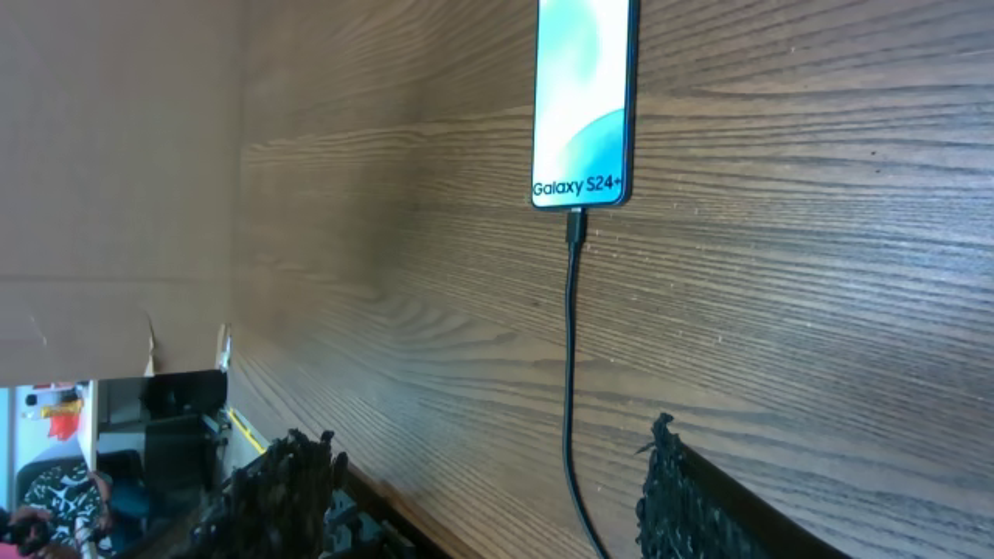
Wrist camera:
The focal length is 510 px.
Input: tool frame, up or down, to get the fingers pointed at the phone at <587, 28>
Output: up
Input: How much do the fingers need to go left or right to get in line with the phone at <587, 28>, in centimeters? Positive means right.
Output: 5.9
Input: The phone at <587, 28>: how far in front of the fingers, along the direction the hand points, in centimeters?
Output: 28.4
